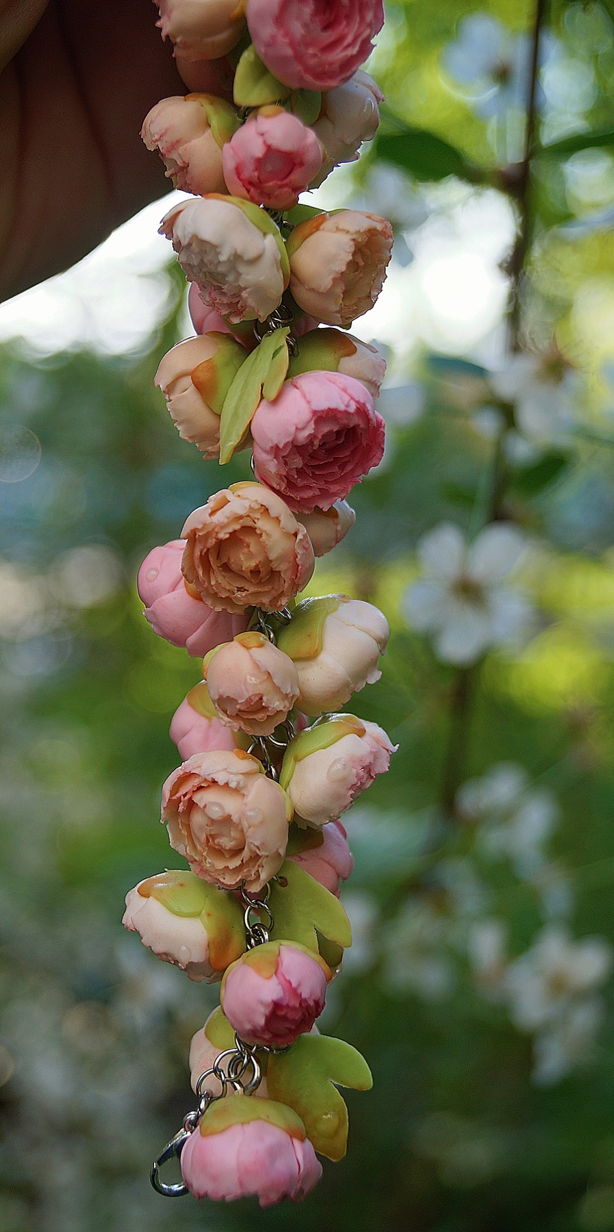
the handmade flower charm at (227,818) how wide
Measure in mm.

16mm

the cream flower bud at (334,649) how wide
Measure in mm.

16mm

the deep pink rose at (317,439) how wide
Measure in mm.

18mm

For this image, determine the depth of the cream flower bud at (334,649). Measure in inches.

6.7in

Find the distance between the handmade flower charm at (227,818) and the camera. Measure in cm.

16.0cm

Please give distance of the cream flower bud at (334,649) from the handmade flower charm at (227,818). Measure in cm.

2.7cm

